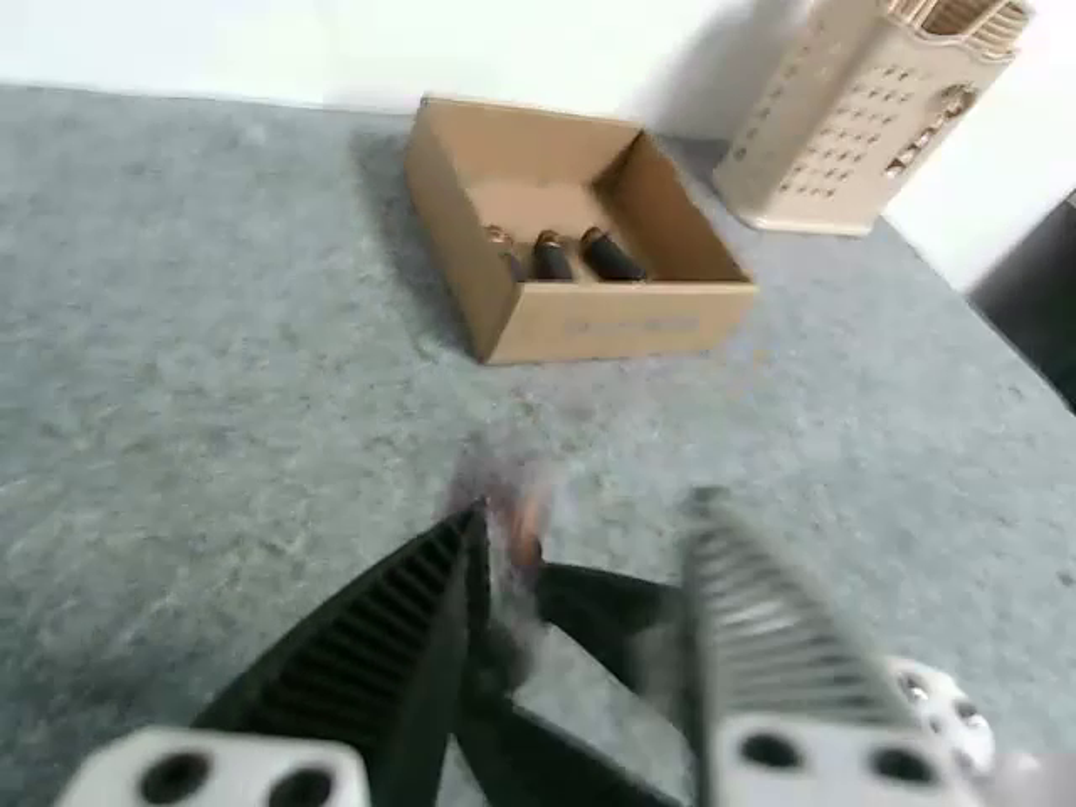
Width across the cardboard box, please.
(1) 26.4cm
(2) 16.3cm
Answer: (2)
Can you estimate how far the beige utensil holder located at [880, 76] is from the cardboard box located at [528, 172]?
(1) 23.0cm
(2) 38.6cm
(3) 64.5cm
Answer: (1)
